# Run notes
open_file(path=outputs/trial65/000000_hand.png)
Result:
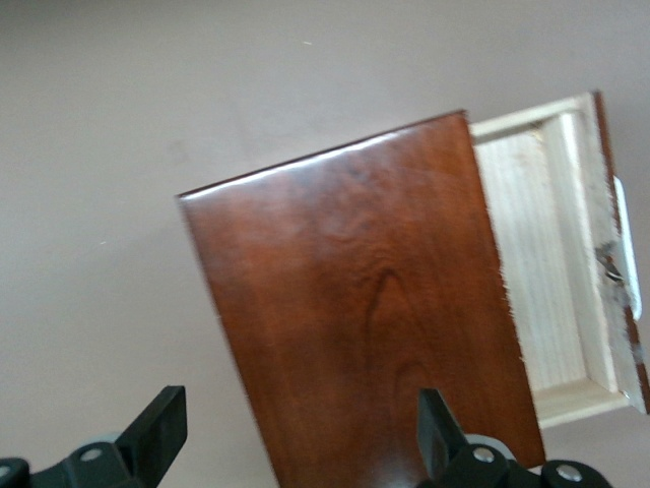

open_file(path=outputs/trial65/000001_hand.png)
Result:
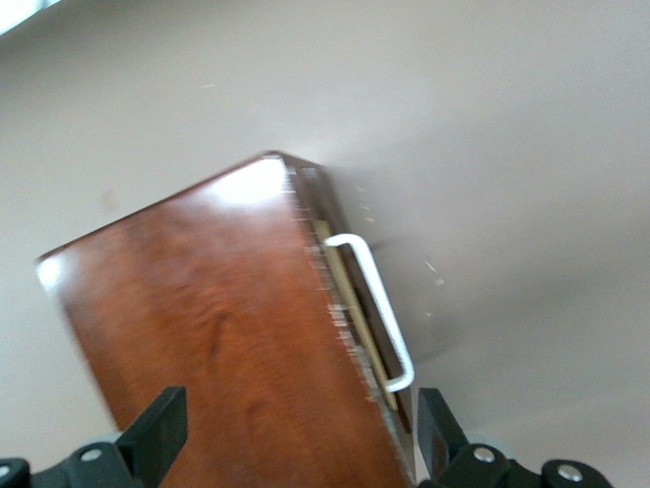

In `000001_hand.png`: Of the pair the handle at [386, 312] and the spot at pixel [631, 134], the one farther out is the spot at pixel [631, 134].
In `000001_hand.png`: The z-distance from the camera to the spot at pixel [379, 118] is 0.51 m.
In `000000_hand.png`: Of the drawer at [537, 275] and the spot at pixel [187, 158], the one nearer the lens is the drawer at [537, 275].
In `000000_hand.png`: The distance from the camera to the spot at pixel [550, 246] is 0.44 m.
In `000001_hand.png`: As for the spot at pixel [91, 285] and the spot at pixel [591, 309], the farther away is the spot at pixel [591, 309].
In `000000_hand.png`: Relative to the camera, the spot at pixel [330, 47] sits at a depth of 0.52 m.
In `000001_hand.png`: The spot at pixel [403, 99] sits 0.50 m from the camera.
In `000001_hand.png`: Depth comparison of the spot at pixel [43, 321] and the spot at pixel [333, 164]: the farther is the spot at pixel [43, 321].
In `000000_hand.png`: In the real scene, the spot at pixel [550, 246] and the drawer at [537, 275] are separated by 0.03 m, point to point.
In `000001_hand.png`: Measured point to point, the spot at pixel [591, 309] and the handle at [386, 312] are 0.30 m apart.
